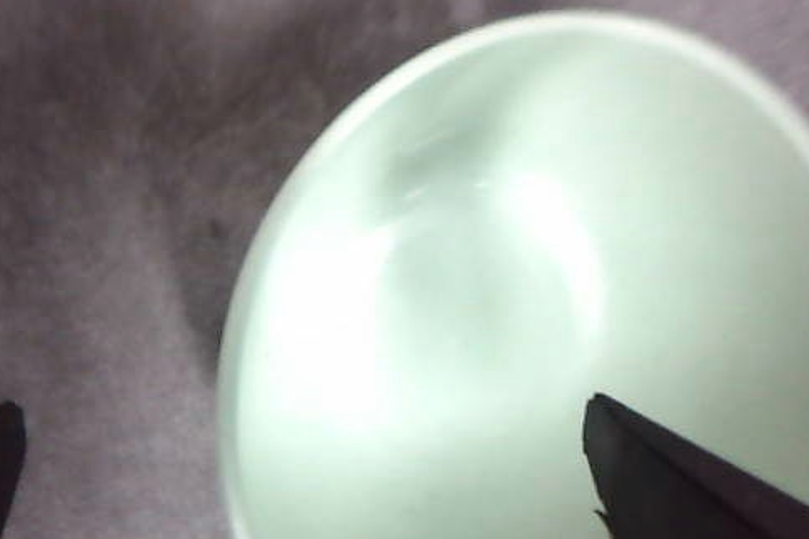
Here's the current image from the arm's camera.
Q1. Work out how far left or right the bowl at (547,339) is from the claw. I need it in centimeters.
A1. Close to 5.8 cm to the right.

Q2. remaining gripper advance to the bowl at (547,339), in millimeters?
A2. Close to 62 mm.

